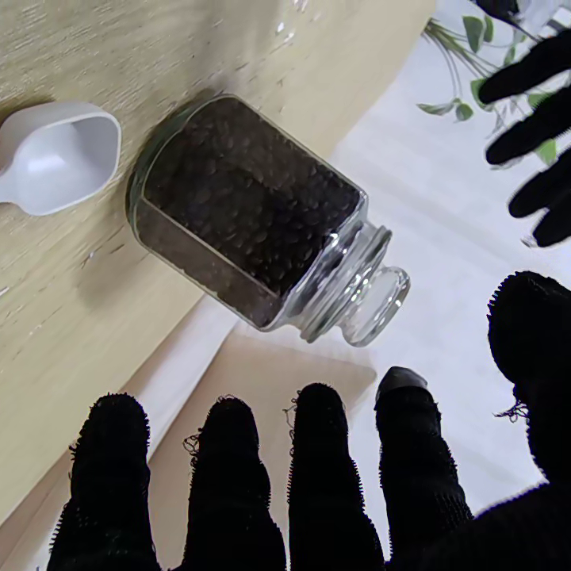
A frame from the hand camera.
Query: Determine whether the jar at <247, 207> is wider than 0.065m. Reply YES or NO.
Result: YES
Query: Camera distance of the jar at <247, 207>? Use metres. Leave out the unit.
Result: 0.245
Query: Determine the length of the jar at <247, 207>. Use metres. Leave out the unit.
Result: 0.183
